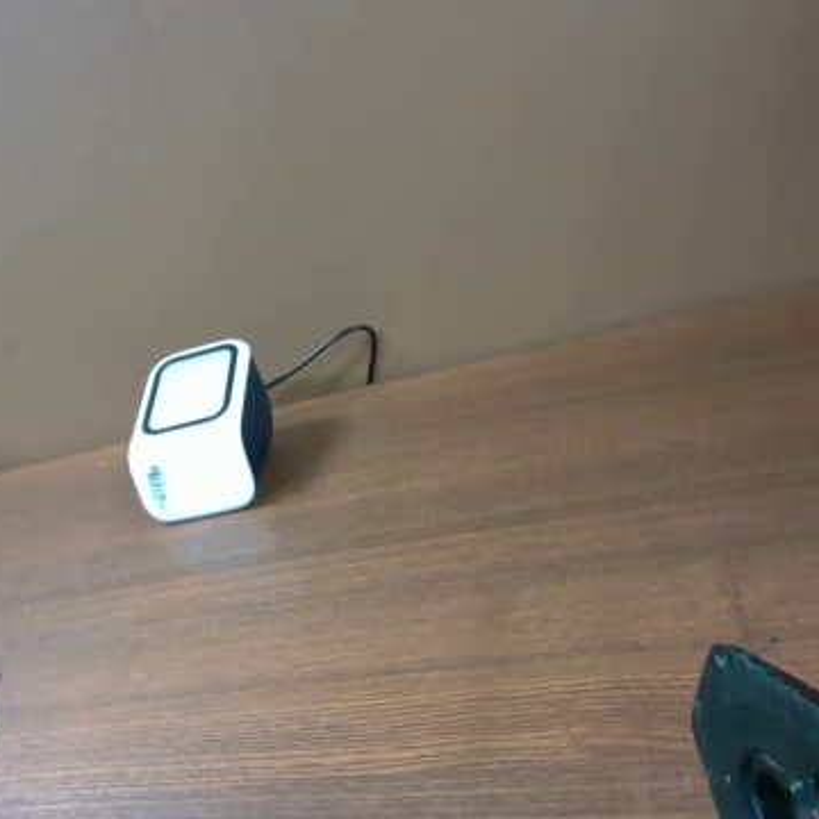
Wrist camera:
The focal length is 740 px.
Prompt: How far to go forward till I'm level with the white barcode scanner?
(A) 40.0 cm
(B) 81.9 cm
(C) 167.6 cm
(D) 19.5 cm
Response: (A)

